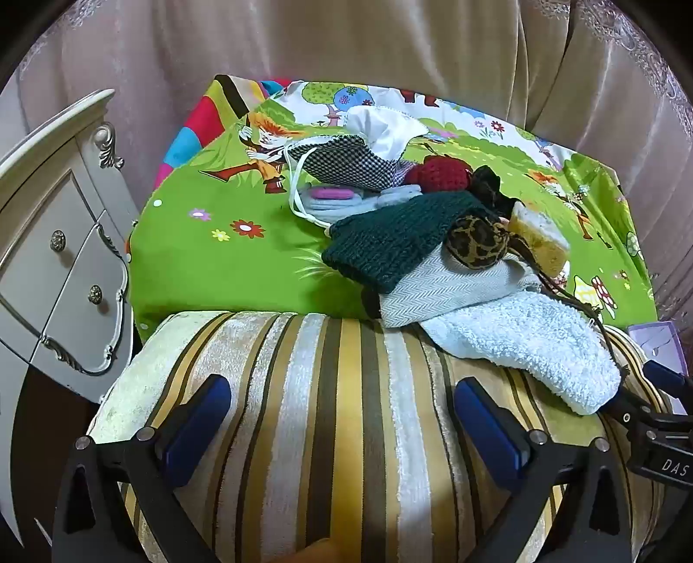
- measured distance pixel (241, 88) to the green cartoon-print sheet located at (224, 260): 0.380 metres
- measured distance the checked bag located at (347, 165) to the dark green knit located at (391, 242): 0.119 metres
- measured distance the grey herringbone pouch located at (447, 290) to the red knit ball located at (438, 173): 0.159 metres
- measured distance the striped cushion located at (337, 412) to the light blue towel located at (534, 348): 0.099 metres
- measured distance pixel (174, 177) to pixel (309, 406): 0.283 metres
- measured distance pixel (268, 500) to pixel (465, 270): 0.142 metres
